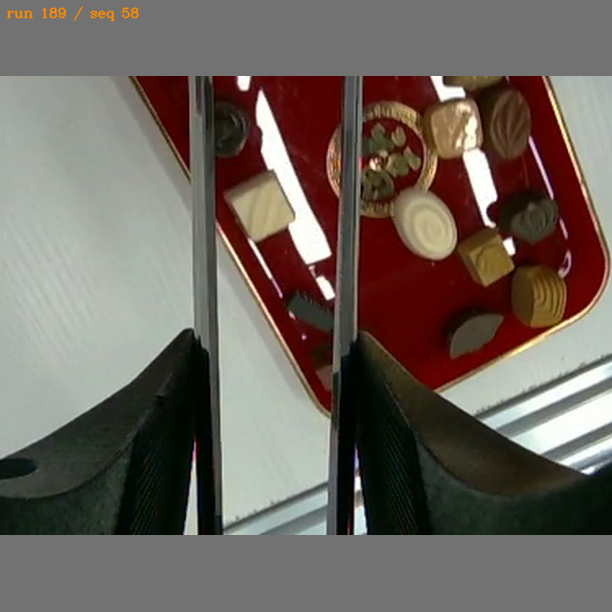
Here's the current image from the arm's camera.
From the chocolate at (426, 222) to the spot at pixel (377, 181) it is three centimetres.
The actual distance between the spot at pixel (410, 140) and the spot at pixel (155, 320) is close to fifteen centimetres.
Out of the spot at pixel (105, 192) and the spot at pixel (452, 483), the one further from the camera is the spot at pixel (105, 192).
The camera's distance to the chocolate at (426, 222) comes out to thirty-one centimetres.
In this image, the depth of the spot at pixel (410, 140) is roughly thirty-one centimetres.
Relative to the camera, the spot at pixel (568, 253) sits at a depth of thirty-four centimetres.
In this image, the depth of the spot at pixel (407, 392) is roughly eleven centimetres.
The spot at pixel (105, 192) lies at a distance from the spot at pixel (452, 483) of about twenty-six centimetres.
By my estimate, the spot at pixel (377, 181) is thirty-one centimetres from the camera.
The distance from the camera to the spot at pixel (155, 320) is thirty-two centimetres.
